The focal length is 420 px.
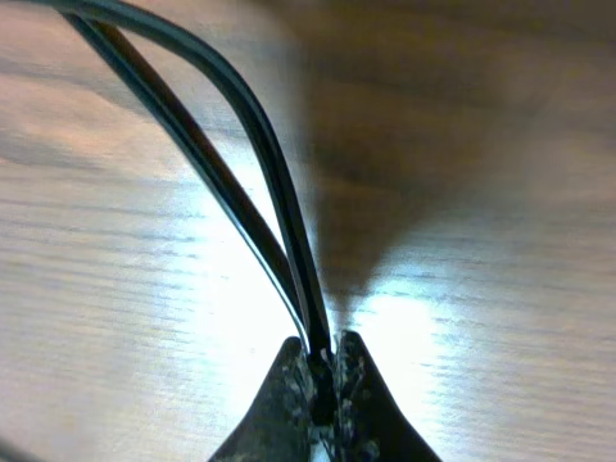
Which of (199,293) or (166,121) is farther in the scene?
(199,293)

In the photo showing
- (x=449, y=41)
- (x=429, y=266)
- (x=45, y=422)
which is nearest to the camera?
(x=449, y=41)

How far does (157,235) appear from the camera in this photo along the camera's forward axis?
0.11 m

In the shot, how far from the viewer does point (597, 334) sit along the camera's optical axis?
0.10 m

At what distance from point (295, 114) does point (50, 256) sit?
85 mm

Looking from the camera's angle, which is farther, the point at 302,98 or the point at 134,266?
the point at 134,266

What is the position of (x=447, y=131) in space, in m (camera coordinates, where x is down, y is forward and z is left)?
(-0.021, 0.088, -0.030)

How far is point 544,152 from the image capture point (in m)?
0.09

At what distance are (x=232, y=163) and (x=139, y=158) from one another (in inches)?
0.95

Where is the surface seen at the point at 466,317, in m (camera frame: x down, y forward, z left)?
(0.022, 0.107, -0.041)

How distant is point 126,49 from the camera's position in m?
0.09

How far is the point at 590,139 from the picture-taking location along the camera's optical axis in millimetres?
84

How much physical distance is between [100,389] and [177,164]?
0.09 meters

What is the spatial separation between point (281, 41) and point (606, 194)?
7.6cm

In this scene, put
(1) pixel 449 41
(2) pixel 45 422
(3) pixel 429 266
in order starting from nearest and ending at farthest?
(1) pixel 449 41
(3) pixel 429 266
(2) pixel 45 422

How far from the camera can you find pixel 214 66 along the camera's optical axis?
0.09m

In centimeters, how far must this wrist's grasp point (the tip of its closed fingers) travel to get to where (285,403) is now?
3.2

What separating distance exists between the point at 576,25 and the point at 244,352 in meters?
0.11

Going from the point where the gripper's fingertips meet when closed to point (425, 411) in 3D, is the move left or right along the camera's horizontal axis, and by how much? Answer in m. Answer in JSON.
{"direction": "right", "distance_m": 0.034}

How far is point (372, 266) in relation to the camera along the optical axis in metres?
0.10

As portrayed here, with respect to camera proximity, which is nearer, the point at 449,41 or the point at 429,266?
the point at 449,41

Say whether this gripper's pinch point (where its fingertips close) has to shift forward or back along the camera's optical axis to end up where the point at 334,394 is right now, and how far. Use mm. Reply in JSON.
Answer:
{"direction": "back", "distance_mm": 28}

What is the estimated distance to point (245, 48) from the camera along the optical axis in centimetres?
8.7

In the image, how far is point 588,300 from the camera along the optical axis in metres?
0.10

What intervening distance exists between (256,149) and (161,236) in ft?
0.13

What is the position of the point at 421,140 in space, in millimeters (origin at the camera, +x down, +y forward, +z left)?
(-20, 89, -24)

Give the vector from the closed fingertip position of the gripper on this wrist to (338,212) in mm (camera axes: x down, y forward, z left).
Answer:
(-39, 5, -6)
